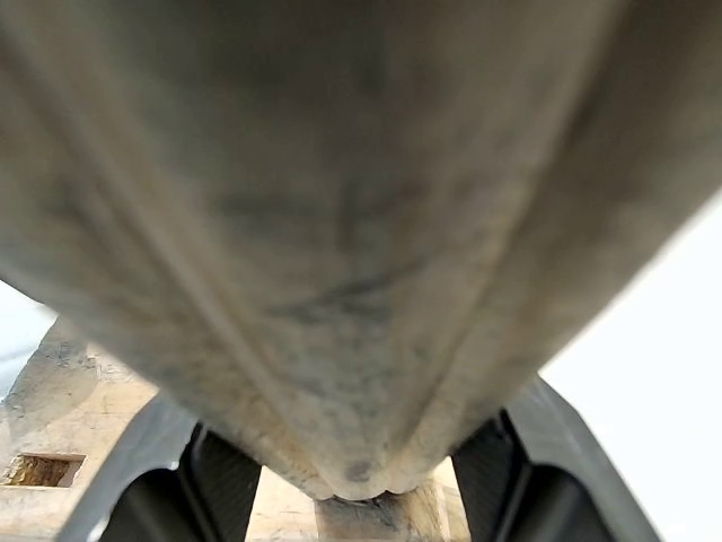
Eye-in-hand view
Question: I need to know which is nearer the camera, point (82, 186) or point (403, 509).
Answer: Point (82, 186).

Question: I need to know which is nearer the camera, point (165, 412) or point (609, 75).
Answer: Point (609, 75).

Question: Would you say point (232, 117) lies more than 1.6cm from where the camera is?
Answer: Yes.

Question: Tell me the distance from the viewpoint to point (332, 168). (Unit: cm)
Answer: 3.7cm.

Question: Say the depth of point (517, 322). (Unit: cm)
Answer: 5.0cm.

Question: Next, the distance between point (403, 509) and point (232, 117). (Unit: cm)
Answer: 10.3cm.

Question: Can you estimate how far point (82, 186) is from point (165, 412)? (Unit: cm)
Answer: 4.1cm.

